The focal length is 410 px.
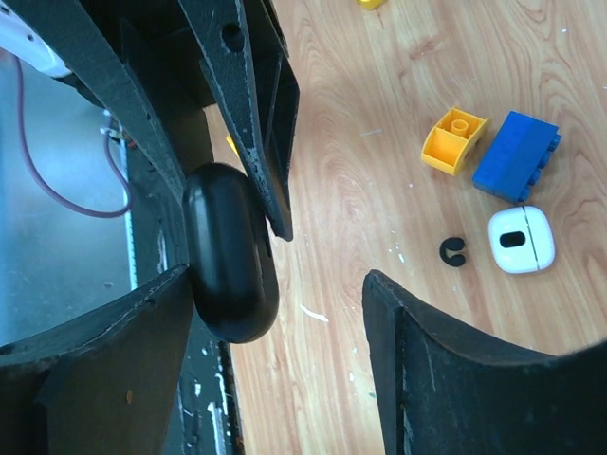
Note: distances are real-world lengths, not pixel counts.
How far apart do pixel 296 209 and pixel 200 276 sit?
1.019 feet

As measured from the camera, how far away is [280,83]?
0.615 ft

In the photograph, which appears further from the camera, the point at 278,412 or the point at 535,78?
the point at 278,412

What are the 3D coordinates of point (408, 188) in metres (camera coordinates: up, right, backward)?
(0.038, 0.101, -0.397)

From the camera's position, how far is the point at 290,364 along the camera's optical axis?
0.427 m

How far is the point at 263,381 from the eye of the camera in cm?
43.7

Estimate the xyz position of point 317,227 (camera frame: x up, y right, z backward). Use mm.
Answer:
(0, 14, -433)

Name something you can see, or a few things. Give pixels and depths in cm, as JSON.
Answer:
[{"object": "white rounded case", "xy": [522, 240], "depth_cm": 32.8}, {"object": "yellow block", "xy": [454, 141], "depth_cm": 33.6}, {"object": "blue block", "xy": [517, 154], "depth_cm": 33.0}]

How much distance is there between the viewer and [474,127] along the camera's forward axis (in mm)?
351

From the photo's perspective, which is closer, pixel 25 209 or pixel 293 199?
pixel 293 199

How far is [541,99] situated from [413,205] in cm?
14.1

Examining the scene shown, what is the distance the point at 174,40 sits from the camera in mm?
161

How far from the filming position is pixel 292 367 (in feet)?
1.395

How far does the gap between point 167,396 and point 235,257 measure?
0.160 feet

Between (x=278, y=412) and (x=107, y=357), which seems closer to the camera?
(x=107, y=357)

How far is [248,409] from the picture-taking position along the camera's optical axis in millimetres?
441

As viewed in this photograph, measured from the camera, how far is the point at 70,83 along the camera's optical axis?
0.434m

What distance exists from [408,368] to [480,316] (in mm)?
300
